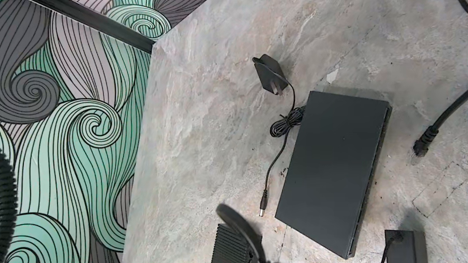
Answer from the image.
The span of the switch at (x=330, y=171) from edge to edge is 0.10 m.
The camera is separated from the switch at (x=330, y=171) by 0.33 m.
